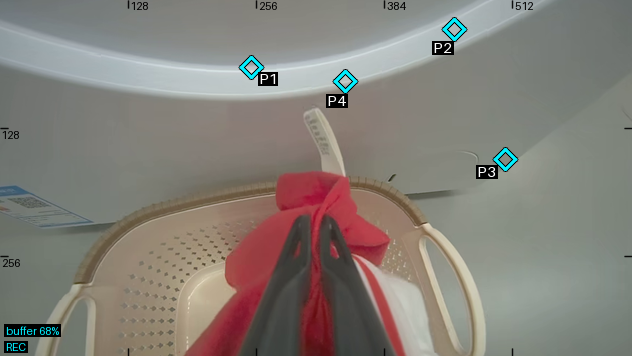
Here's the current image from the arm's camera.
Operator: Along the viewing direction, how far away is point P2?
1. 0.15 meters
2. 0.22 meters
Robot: 1
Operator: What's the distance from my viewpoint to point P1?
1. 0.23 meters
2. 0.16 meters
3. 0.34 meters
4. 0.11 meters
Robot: 2
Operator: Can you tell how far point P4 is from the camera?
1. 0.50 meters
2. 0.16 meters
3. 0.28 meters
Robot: 2
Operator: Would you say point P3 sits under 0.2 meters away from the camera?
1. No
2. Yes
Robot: 1
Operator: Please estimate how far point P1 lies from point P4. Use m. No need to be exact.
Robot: 0.06 meters
